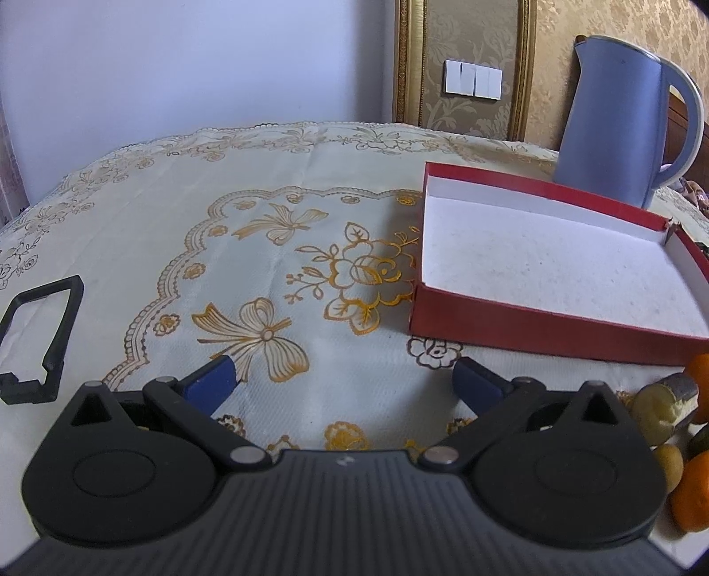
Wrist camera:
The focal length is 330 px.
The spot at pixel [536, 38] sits 0.66 m from the camera.
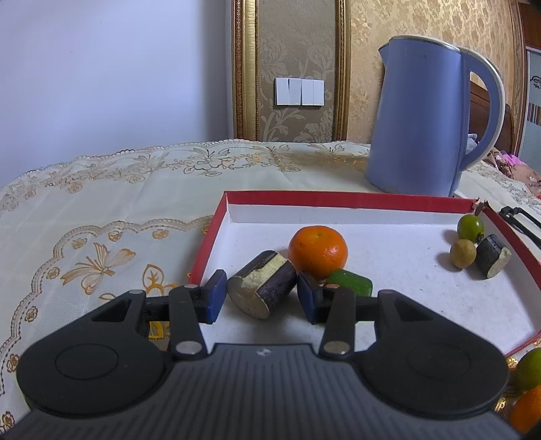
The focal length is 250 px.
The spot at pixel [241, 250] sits 0.22 m from the camera.
